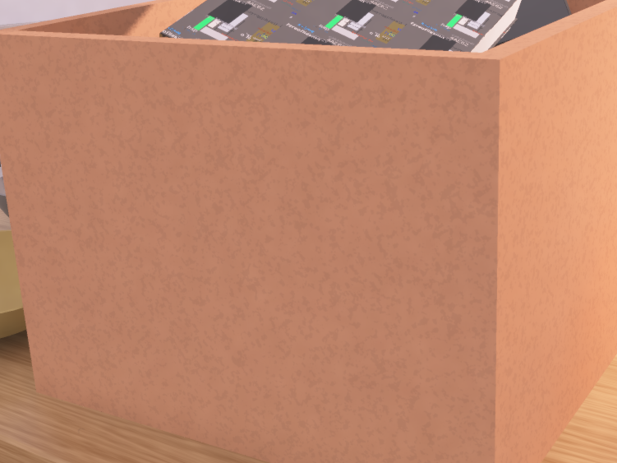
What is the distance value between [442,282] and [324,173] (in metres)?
0.073

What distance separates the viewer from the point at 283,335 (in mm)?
501

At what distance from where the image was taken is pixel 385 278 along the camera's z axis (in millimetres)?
458

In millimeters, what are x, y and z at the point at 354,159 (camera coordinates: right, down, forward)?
(20, -32, 447)

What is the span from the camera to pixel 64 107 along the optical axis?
1.749 ft

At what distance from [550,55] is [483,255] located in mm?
97

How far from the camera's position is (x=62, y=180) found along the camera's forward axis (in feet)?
1.808

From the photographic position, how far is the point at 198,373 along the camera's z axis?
0.541 m

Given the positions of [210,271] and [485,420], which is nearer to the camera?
[485,420]

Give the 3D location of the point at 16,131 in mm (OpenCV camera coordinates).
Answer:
(-162, -56, 558)

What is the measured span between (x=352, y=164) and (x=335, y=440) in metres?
0.146

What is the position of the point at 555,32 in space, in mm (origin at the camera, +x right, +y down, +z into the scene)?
(112, -90, 454)

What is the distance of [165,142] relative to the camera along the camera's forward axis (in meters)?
0.503

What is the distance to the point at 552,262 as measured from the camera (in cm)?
49.1

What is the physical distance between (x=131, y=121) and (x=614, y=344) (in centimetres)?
32.6

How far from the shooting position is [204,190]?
1.638ft

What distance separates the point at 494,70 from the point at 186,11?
0.327 metres

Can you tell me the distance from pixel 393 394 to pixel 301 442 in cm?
6.7

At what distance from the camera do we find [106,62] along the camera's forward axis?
0.507 meters
